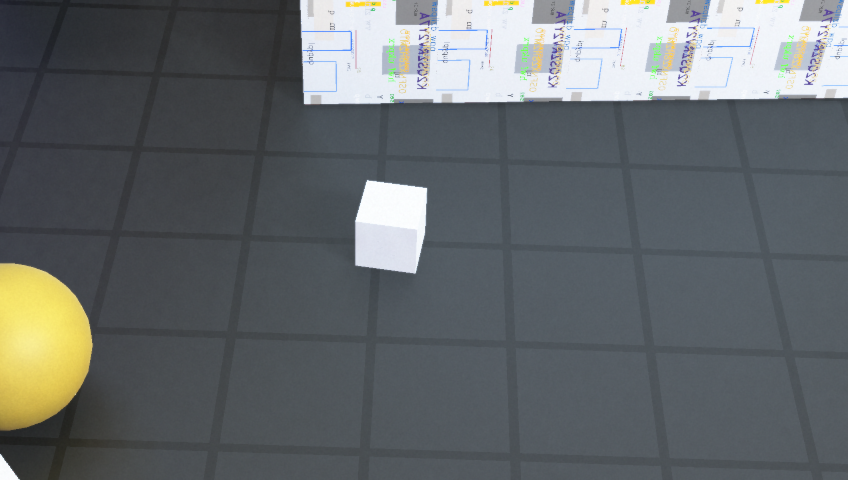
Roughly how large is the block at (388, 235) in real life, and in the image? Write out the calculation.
Real span ≈ 3.3 cm
Edge pixels: (384, 268), (395, 184)
Apparent span = √((395 - 384)² + (268 - 184)²) = 85 px
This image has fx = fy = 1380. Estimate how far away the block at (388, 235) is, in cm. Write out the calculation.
Depth = focal length · real span / apparent span = 1380 · 3.3 / 85 = 53.6 cm
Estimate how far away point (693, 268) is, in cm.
54.8
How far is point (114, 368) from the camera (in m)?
0.50
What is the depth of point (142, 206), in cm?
56.4
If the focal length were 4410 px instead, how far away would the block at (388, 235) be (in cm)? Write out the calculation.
Depth = focal length · real span / apparent span = 4410 · 3.3 / 85 = 171.2 cm
